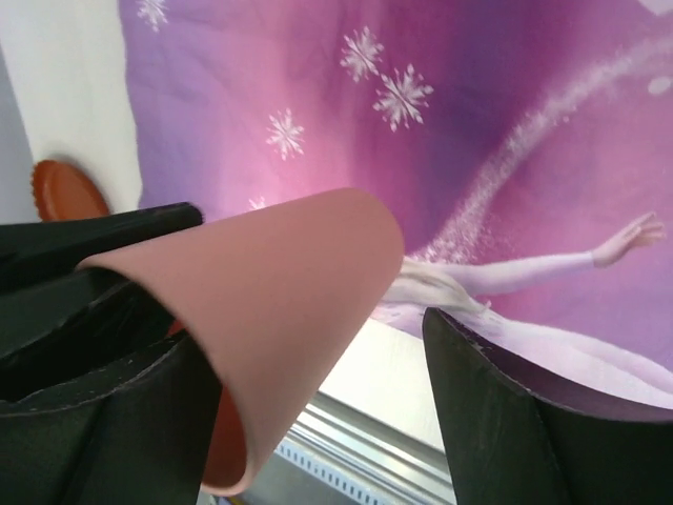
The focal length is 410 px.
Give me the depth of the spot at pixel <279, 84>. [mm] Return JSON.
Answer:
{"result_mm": 344}
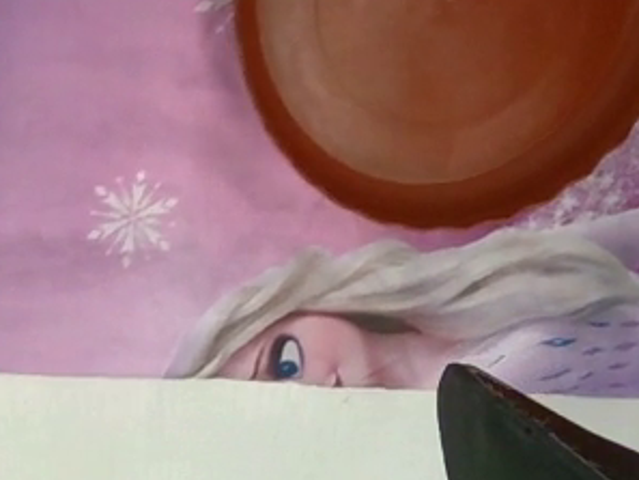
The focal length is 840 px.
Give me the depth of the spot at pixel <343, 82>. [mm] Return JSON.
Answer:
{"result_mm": 315}
